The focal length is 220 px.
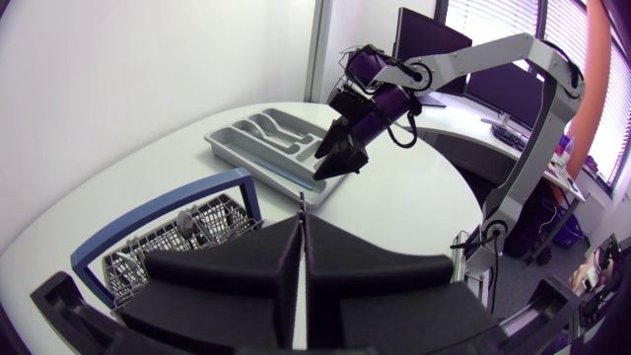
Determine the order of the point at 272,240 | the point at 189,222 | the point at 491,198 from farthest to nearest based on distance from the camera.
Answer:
the point at 491,198 → the point at 189,222 → the point at 272,240

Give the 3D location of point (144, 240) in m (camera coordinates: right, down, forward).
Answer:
(-0.209, 0.103, 0.220)

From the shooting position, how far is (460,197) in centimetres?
53.5

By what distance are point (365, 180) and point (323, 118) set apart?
37.3 centimetres

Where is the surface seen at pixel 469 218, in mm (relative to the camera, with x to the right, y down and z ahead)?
(437, 154, 467)

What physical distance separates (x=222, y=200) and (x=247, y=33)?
784 mm

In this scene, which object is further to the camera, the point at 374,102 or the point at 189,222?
the point at 374,102

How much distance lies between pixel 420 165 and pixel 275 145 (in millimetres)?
458

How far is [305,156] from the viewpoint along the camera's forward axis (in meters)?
0.582

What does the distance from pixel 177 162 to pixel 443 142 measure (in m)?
2.232

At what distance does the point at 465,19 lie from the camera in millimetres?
1448

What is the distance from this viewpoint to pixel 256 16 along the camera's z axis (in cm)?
79.3

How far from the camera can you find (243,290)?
0.122ft

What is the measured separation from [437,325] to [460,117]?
155.3 cm

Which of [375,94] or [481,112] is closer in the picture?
[375,94]

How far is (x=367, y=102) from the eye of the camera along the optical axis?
1.088 ft

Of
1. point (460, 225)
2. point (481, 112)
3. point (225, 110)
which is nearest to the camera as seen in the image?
point (460, 225)

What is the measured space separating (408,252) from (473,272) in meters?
0.146

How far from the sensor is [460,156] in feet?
6.193

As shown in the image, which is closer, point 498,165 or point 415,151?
point 415,151

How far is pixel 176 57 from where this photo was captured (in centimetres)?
58.9

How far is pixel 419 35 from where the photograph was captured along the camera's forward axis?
0.982 meters

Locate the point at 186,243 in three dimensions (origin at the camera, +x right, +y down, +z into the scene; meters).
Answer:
(-0.156, 0.108, 0.248)
